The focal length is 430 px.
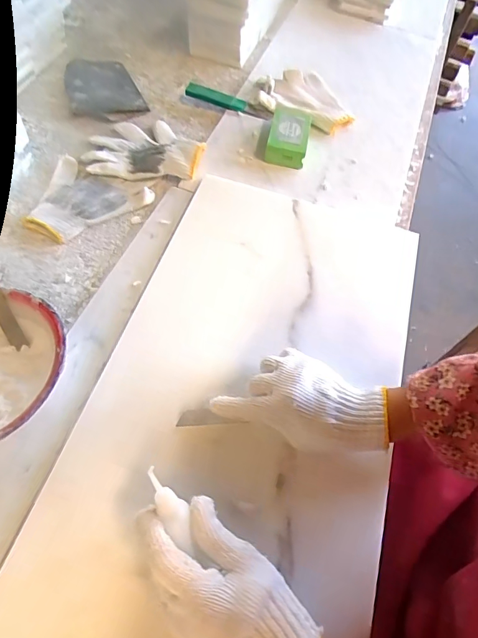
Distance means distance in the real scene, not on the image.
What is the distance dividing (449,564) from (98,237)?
54.1 cm

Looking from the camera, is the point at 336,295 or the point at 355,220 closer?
the point at 336,295

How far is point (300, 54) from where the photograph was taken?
2.808ft

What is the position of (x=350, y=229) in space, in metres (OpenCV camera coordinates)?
(0.153, -0.123, 0.596)

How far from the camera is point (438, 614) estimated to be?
0.389 m

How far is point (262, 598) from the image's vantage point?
0.309 meters

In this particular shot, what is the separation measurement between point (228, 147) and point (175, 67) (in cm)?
26.0

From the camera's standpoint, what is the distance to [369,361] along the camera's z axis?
0.491 meters

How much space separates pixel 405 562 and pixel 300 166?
52.8 cm

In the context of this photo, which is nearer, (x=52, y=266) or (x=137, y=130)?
(x=52, y=266)

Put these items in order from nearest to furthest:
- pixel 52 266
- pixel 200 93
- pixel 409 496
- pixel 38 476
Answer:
pixel 38 476
pixel 409 496
pixel 52 266
pixel 200 93

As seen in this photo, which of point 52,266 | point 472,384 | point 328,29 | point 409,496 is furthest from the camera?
point 328,29

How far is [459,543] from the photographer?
16.59 inches

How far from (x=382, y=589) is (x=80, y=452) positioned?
33.7 cm

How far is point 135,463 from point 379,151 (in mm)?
599

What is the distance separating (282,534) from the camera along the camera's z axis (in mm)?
387

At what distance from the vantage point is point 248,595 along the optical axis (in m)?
0.306

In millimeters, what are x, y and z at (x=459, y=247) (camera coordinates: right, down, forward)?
(977, -316, 1917)

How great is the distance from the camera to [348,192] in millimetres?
643

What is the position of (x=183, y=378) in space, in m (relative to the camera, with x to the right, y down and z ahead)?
(-0.058, 0.063, 0.454)

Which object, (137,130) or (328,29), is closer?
(137,130)

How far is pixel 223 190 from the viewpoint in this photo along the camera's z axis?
0.607m

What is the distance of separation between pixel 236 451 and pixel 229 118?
54.3 cm
